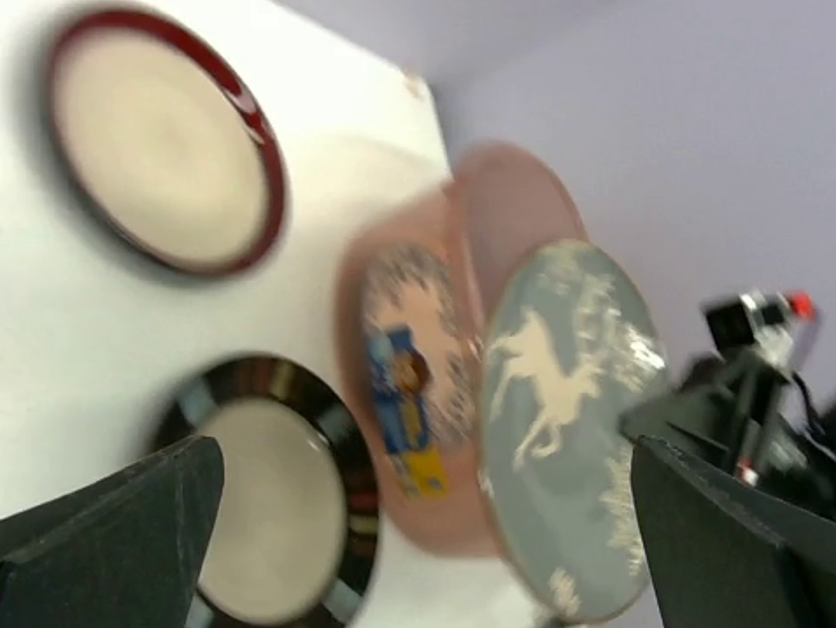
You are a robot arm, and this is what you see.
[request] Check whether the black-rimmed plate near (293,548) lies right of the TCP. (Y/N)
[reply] N
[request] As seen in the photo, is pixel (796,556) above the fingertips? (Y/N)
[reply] N
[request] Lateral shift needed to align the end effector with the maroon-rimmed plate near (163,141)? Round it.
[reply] left: 20 cm
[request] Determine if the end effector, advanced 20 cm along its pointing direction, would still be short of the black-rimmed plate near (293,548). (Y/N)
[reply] N
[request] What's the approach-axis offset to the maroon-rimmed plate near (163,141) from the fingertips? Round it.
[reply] 36 cm
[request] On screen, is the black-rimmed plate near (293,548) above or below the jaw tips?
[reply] below
